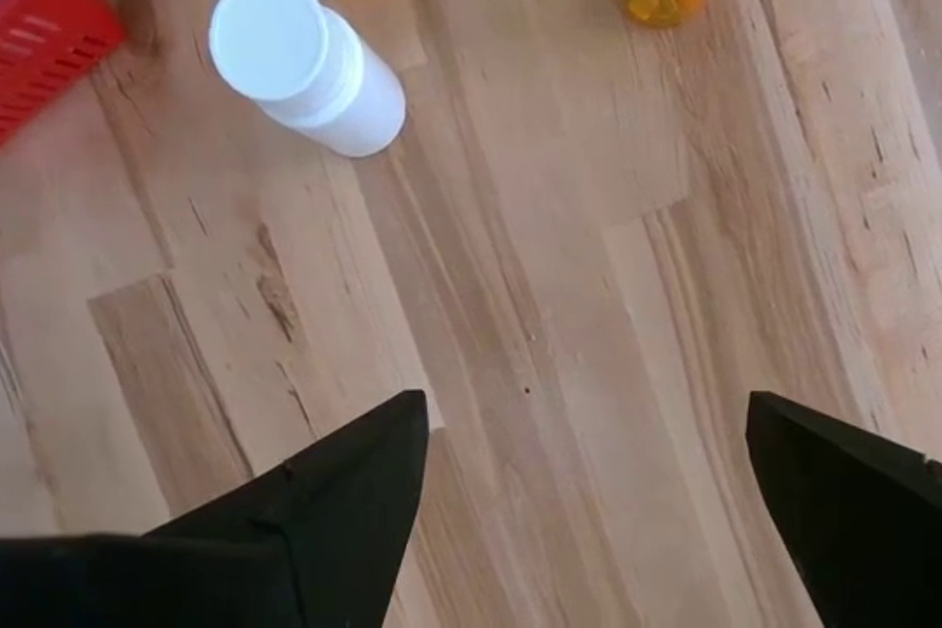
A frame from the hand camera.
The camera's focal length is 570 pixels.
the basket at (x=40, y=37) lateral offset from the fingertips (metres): left 0.193
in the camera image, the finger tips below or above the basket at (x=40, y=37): below
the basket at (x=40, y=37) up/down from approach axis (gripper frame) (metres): up 0.079
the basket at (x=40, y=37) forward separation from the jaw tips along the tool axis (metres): 0.131
